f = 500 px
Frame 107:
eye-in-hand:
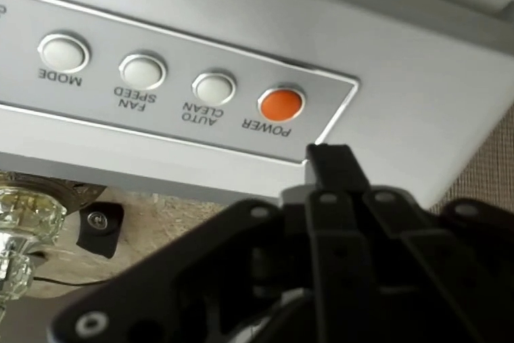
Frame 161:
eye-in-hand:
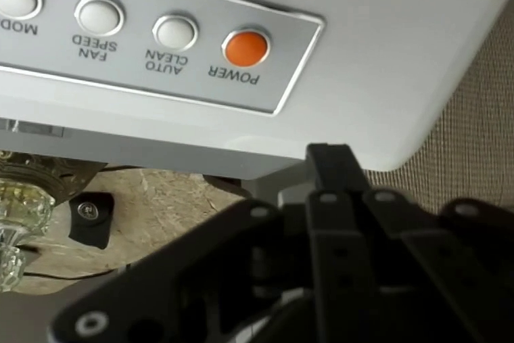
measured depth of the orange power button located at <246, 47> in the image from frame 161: 18 cm.
